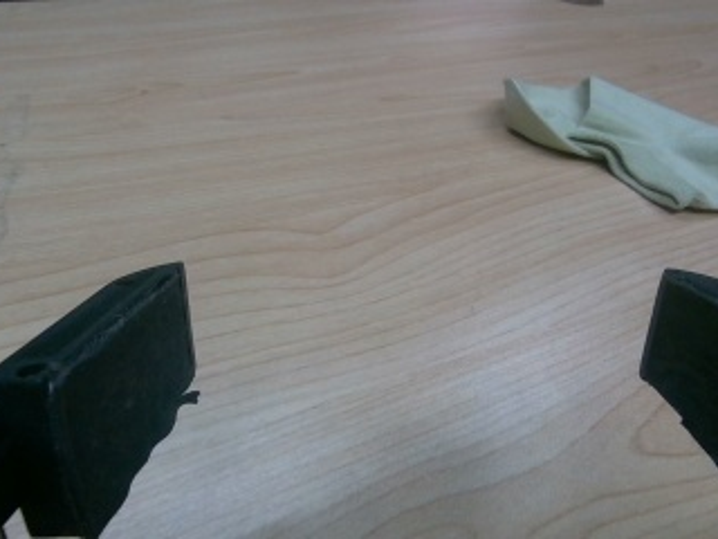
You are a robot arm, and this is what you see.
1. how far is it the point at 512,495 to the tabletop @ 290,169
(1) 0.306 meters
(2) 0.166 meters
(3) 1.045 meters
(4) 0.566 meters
2
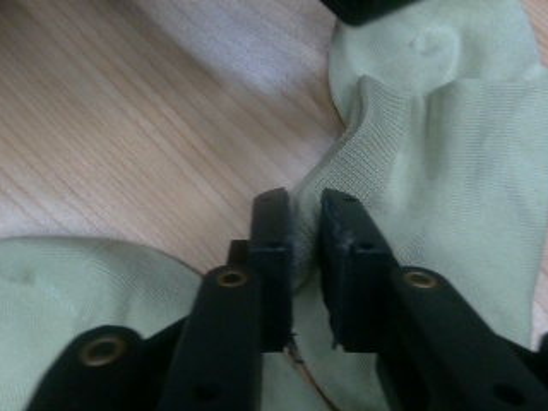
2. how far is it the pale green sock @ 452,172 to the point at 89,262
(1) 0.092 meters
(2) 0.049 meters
1
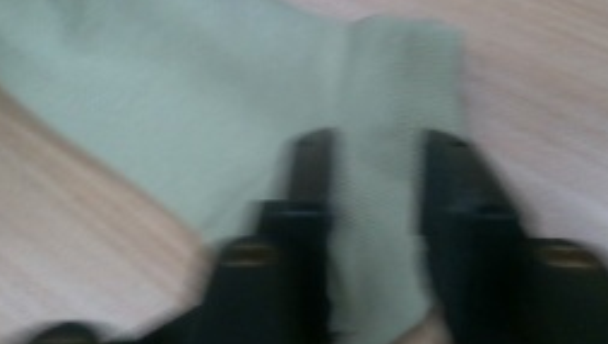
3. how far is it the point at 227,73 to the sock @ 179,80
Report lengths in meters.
0.017 meters
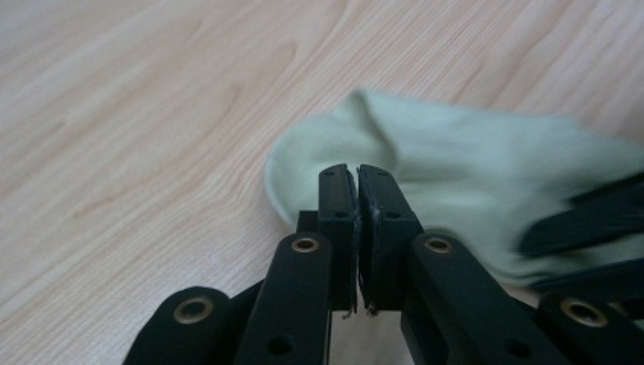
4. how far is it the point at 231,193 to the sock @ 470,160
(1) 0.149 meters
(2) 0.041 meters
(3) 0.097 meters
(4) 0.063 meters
3
